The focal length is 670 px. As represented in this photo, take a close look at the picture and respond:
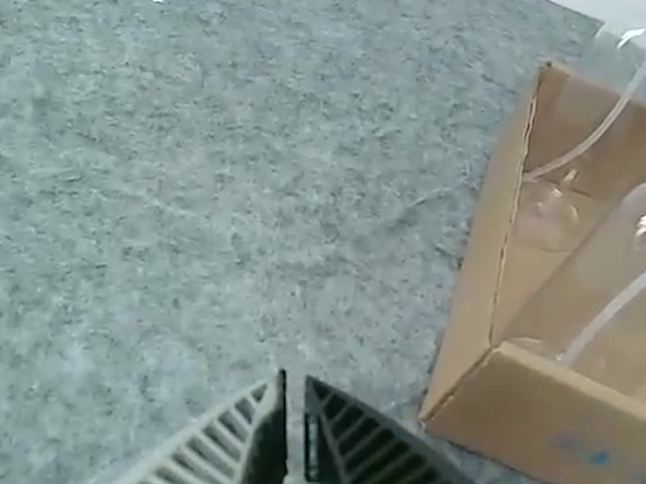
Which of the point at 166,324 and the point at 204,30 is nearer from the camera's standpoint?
the point at 166,324

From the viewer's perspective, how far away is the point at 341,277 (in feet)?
0.82

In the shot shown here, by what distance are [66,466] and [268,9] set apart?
0.24 metres

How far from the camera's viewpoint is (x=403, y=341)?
0.24 meters

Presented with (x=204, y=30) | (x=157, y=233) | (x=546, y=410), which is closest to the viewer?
(x=546, y=410)

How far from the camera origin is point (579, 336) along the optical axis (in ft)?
0.62

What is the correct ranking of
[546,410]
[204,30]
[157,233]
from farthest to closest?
1. [204,30]
2. [157,233]
3. [546,410]

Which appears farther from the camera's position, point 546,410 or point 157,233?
point 157,233

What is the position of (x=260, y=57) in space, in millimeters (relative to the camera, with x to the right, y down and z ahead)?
(-28, -84, 318)

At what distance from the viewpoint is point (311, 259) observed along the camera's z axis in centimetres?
25.2

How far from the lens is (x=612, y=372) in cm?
18.9

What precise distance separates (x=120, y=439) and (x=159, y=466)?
0.335 ft

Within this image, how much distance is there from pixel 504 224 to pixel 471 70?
0.529 ft

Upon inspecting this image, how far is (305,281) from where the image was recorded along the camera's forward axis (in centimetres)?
24.5

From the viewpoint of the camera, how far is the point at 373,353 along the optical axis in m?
0.23

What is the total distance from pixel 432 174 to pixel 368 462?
0.21 m

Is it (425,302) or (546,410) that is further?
(425,302)

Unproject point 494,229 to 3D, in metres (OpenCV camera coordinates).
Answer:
(0.060, -0.004, 0.233)

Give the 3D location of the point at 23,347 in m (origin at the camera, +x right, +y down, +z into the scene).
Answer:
(-0.089, 0.031, 0.206)

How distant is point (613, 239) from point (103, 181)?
0.572ft

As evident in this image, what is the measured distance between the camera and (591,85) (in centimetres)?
26.2

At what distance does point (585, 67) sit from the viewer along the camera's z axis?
0.841ft

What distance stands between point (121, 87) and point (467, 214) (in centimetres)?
15.1
